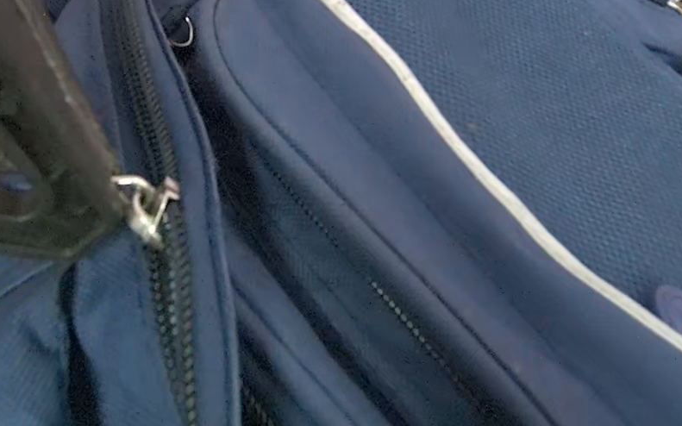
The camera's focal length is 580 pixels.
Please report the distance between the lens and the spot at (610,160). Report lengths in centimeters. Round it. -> The spot at (610,160) sits about 18 cm away.
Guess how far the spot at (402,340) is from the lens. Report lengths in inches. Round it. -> The spot at (402,340) sits about 5 in away.
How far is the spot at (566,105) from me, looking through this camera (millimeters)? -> Somewhere near 183 mm.
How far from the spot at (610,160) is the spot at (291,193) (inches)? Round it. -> Approximately 4 in.
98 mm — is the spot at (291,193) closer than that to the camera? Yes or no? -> no
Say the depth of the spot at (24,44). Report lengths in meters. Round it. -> Maybe 0.07 m.
